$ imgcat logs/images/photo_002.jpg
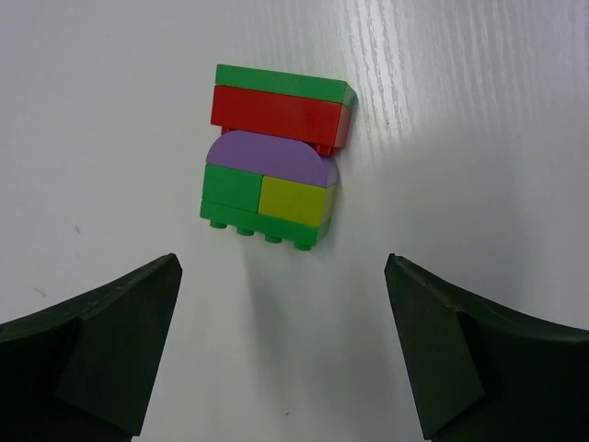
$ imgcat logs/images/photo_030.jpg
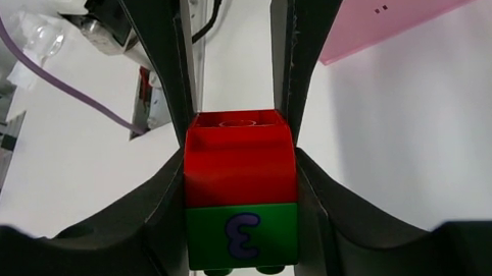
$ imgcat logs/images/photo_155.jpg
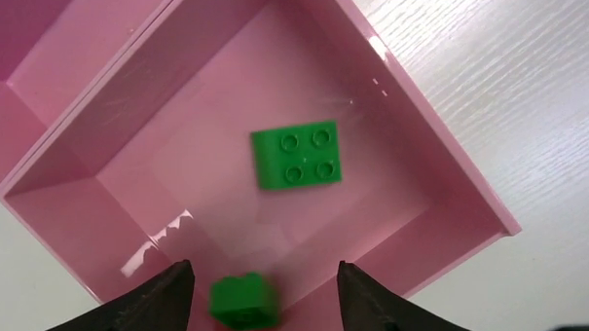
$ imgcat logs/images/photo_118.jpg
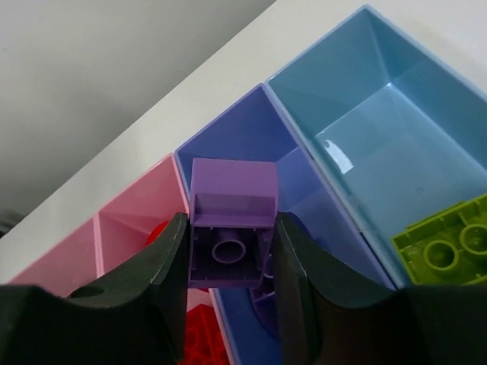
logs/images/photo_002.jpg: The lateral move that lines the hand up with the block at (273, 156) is 0.4 cm left.
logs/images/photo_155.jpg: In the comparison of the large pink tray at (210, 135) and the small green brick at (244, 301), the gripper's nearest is the small green brick.
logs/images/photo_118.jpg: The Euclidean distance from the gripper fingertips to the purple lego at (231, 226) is 1.8 cm.
